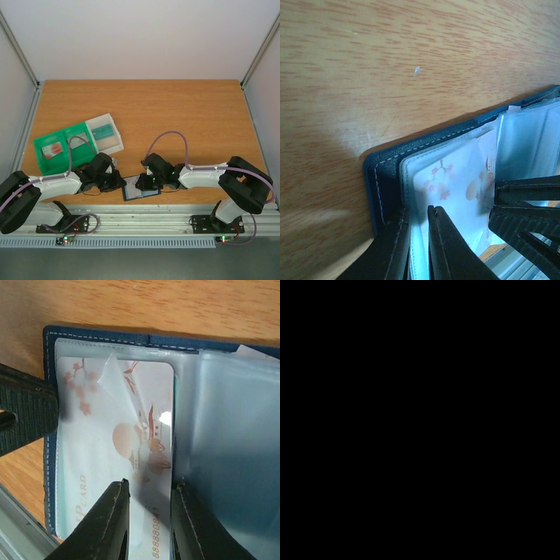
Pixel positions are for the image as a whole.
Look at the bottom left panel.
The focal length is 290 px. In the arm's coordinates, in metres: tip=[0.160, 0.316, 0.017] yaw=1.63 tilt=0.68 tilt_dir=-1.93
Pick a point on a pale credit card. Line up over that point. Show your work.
Pale credit card: at (125, 433)
Going straight down, the gripper lands at: (155, 493)
Offset right in the picture ≈ -0.013 m
Offset up in the picture ≈ 0.018 m
Picture right, in the arm's axes = (cos(yaw), sin(yaw)) = (cos(1.63), sin(1.63)) = (-0.059, 0.998)
Picture up, in the arm's axes = (-sin(yaw), cos(yaw)) = (-0.998, -0.059)
Move = offset right · picture right + offset up · picture up = -0.013 · (-0.059, 0.998) + 0.018 · (-0.998, -0.059) = (-0.017, -0.014) m
New position = tip + move = (0.160, 0.316) + (-0.017, -0.014) = (0.143, 0.302) m
Length of the move = √((-0.017)² + (-0.014)²) = 0.022 m
Lined up before the move (within 0.02 m)? 0.022 ≥ 0.02, so no
